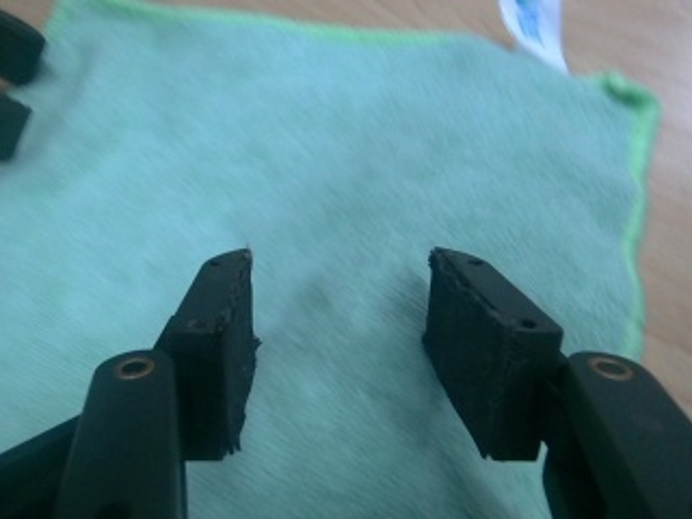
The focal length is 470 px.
does the spot at (450, 219) sit closer to the lens than the spot at (150, 120) does
Answer yes or no.

yes

Distance from the cloth located at (331, 139) to the spot at (18, 364)? Measure in centimeters. Just the number.

12.1

Estimate the distance between the camera and the spot at (686, 236). Measure in centimeters. Just the number.

14.6

Which is closer: the cloth located at (331, 139), the spot at (264, 347)?

spot at (264, 347)

How far from the camera would you say the spot at (353, 353) is? Measure in centimeters. Just the number.

10.9

So is the spot at (18, 364) further from the camera than 9 centimetres, would you say? Answer yes or no.

yes

Along the viewing direction, how far away is the spot at (325, 388)? Measure in centimeters. Just the number.

10.3

